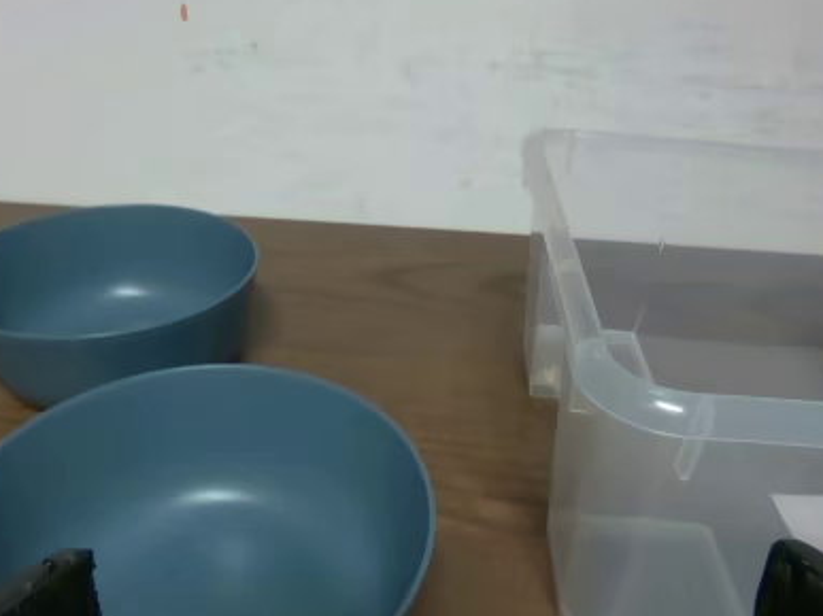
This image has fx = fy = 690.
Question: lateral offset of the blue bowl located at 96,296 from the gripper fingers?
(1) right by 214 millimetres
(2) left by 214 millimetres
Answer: 2

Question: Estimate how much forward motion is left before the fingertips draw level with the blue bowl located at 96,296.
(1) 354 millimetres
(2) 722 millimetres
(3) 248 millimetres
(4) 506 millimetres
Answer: 1

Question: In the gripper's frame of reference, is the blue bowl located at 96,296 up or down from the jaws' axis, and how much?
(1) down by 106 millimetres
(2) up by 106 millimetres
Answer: 1

